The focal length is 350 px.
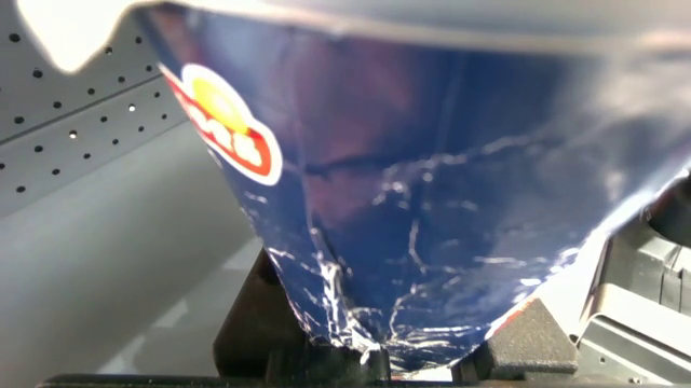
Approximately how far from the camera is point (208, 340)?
0.222 m

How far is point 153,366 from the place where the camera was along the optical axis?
208 millimetres

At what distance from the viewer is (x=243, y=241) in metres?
0.273

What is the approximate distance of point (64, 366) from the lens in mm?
201

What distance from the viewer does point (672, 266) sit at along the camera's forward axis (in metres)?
0.434

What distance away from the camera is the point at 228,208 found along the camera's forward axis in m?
0.291

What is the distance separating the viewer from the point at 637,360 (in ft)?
1.246

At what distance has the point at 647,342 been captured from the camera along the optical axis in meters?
0.379
